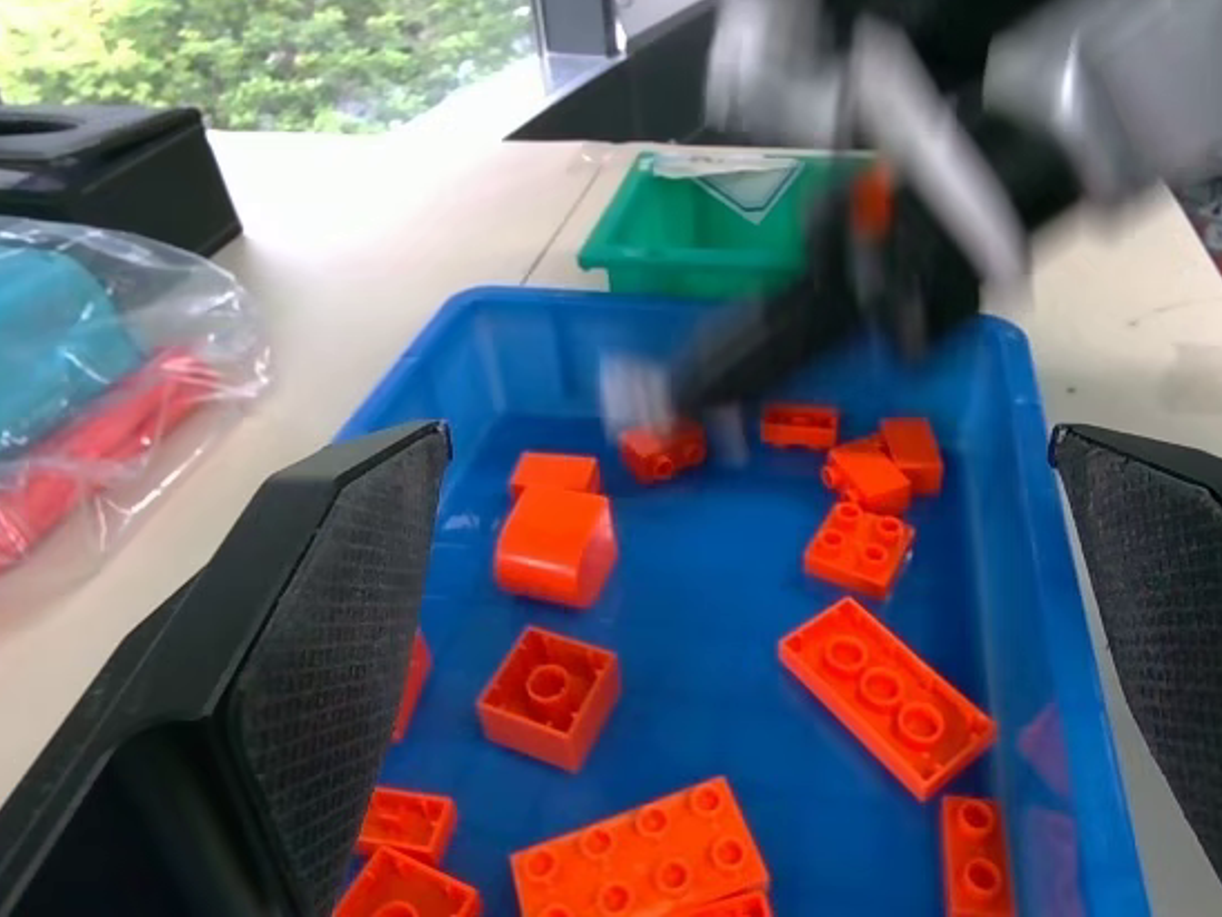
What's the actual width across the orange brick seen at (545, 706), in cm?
3.4 cm
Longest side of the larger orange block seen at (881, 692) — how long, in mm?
60 mm
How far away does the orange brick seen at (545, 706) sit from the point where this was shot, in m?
0.245 m
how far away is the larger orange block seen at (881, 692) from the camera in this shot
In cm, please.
25.0 cm
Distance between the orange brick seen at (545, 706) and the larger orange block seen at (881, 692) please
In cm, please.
9.5 cm
